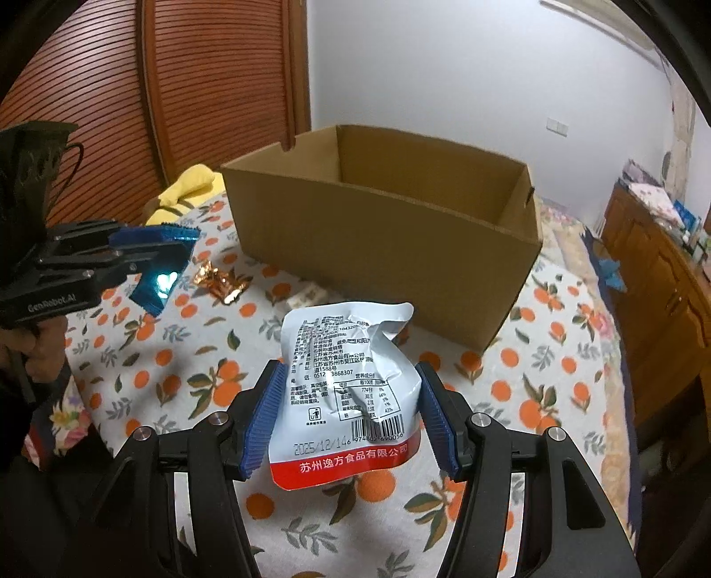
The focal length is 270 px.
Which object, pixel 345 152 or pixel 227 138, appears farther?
pixel 227 138

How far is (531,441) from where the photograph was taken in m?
0.062

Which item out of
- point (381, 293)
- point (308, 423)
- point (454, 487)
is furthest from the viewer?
point (381, 293)

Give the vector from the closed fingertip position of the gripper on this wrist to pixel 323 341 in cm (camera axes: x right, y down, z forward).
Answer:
(-1.1, -1.7, -1.5)

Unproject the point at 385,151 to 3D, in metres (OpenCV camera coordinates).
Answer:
(0.057, -0.220, 0.379)

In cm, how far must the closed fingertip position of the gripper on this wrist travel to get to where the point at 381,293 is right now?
12.7

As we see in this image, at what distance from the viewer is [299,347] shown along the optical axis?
0.377 feet

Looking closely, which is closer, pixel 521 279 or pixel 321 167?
pixel 521 279

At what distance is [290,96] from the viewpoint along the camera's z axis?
3.382 feet

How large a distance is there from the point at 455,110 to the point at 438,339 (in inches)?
77.53

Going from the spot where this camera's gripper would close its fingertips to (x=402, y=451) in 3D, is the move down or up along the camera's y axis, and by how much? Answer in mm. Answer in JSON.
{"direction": "down", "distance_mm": 27}

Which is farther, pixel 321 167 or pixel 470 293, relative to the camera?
pixel 321 167

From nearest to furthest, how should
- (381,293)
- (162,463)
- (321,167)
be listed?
(162,463)
(381,293)
(321,167)

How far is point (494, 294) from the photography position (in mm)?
181

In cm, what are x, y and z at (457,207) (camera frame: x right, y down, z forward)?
(16.4, -13.1, 37.3)

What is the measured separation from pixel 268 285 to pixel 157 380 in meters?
0.158

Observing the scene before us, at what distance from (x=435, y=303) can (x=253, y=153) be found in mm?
260

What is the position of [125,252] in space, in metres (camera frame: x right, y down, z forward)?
(-0.130, -0.025, 0.120)

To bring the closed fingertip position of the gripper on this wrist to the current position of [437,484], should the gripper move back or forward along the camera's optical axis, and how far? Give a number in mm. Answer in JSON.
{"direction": "forward", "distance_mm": 20}

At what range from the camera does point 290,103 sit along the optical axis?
1.057m

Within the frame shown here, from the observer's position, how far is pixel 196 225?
1.327 feet

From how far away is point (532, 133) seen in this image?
1338 millimetres

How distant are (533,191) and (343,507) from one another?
0.319 metres

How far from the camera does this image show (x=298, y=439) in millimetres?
91

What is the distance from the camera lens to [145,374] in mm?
206

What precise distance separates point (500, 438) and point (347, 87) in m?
2.338

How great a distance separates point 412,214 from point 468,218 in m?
0.039
